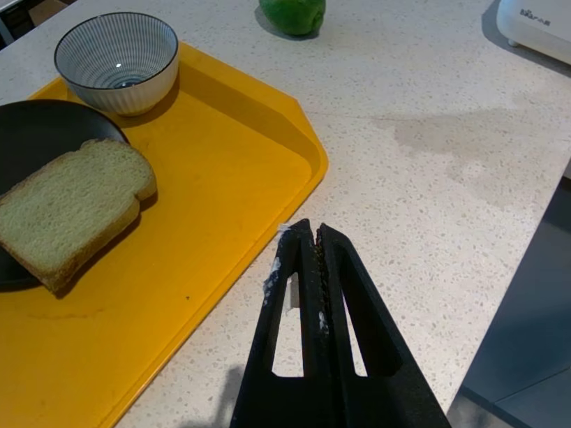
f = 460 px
- Looking at the picture, what's the actual width of the bread at x=70, y=206? Answer in centimeters. Roughly is fine.
- around 13 cm
- Could you work out the distance between the yellow tray at x=216, y=175 and the bread at x=70, y=206? Answer in centimeters. Roughly is fine.
- around 13 cm
